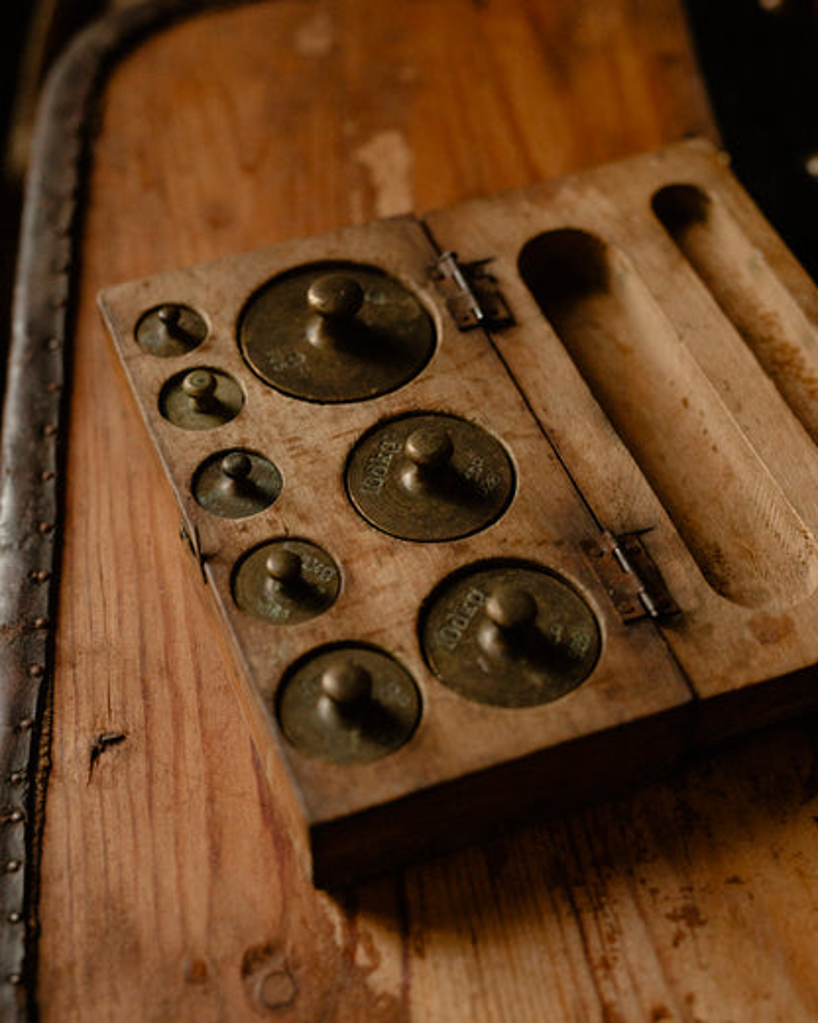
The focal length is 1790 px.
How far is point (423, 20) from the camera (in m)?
0.390
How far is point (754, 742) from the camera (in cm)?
27.5
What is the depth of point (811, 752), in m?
0.274
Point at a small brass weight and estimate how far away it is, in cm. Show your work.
Location: (335, 333)
Opposite edges: (238, 331), (433, 335)
Size in pixels = sqrt((433 - 238)^2 + (335 - 331)^2) = 195 px
Actual size: about 3.2 cm
Depth = focal length * actual size / size in pixels = 1790 * 3.2 / 195 = 29.4 cm
